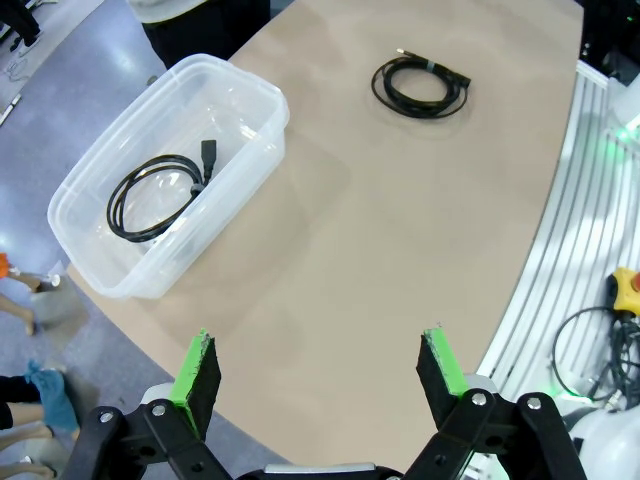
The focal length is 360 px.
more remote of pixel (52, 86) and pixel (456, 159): pixel (52, 86)
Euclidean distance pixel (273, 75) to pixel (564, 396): 751 mm
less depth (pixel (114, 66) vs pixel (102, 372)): pixel (102, 372)
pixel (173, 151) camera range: 533 mm
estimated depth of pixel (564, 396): 480 mm
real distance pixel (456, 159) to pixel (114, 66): 2371 mm
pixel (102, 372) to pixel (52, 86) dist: 2135 mm
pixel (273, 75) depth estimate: 581 mm
